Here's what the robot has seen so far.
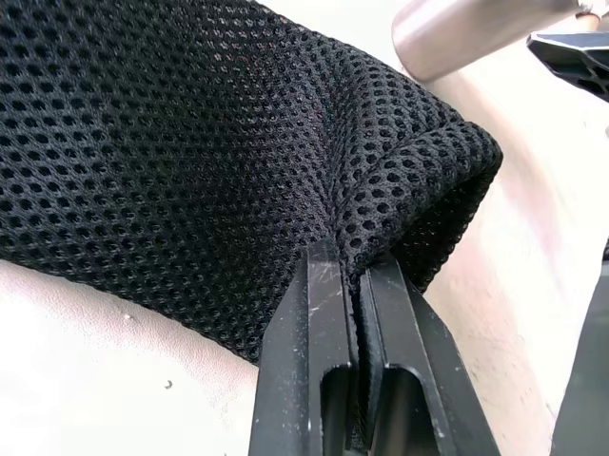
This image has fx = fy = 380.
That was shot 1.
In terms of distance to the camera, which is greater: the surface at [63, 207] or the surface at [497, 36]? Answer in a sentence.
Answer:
It would be the surface at [497, 36].
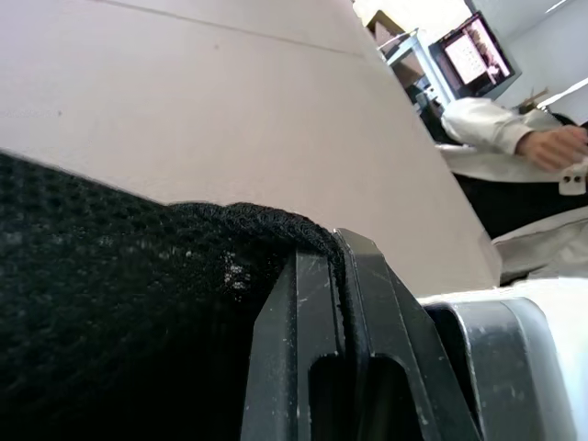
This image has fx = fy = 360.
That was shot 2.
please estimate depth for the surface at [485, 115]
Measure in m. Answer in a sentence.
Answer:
The depth is 0.899 meters.
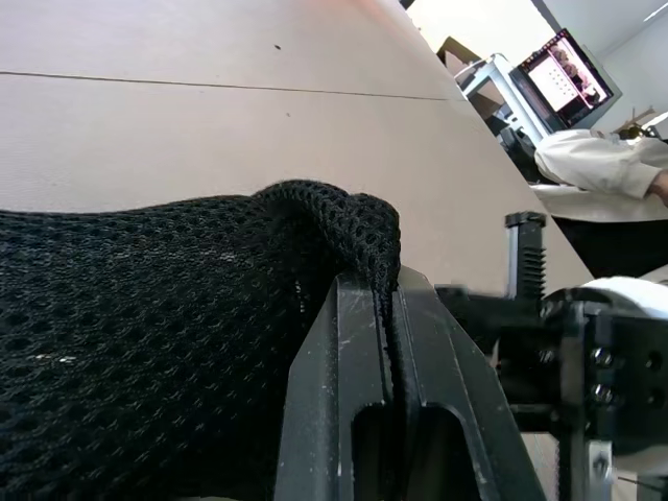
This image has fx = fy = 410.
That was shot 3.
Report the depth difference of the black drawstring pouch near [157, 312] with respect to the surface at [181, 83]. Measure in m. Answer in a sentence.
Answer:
I'd say -0.124 meters.
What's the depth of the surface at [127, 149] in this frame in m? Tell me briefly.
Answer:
About 0.166 meters.
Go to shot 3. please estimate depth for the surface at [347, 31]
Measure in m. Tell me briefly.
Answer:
0.396 meters or so.
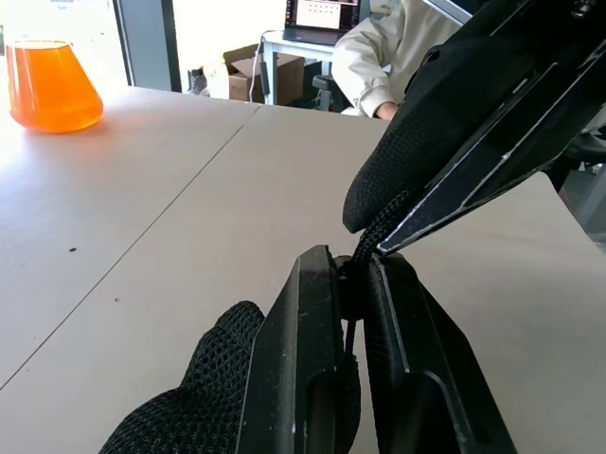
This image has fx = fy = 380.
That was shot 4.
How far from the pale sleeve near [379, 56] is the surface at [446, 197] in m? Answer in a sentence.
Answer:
My estimate is 0.978 meters.
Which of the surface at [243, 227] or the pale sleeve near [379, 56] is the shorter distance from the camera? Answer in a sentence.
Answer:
It looks like the surface at [243, 227] is nearer.
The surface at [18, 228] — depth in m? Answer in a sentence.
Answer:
I'd estimate 0.288 meters.
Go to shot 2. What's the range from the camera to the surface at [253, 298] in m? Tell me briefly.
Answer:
Roughly 0.093 meters from the viewpoint.
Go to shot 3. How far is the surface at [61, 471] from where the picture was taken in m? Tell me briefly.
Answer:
Roughly 0.067 meters from the viewpoint.
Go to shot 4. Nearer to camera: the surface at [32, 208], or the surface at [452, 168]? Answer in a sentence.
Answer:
It looks like the surface at [452, 168] is nearer.
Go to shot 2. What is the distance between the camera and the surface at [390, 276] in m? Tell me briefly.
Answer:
0.071 meters from the camera.
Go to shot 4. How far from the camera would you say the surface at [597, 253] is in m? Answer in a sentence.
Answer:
Its depth is about 0.307 meters.
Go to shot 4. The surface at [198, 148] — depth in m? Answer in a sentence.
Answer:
The surface at [198, 148] sits about 0.433 meters away.
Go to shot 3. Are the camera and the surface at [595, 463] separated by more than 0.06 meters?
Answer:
yep
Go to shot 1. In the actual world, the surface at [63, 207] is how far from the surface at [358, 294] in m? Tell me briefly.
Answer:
Somewhere around 0.065 meters.
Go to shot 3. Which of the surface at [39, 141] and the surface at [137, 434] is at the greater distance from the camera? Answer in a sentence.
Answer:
It's the surface at [39, 141].
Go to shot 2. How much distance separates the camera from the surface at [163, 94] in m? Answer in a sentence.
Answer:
The camera is 0.196 meters from the surface at [163, 94].
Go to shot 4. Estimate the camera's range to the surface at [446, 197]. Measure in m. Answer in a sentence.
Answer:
It's roughly 0.074 meters from the lens.
